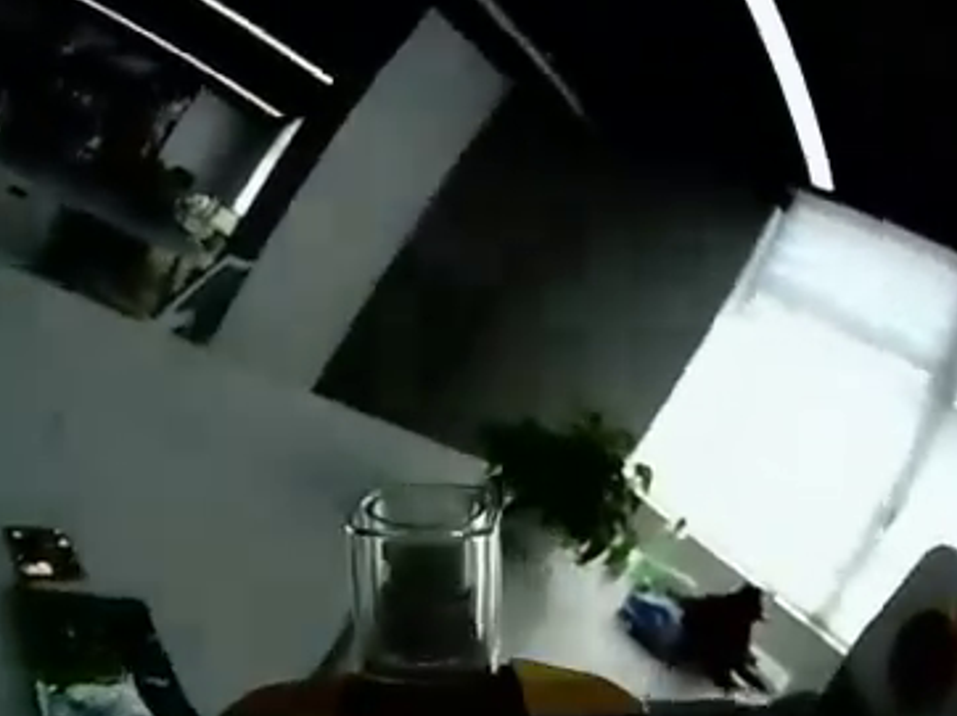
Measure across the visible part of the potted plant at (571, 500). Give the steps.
Real size: about 28.7 cm
Opposite edges: (565, 425), (576, 560)
Size in the image = sqrt((576 - 565)^2 + (560 - 425)^2) = 135 px
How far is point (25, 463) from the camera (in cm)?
45.8
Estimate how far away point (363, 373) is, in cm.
391.0
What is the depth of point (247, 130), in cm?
517.3
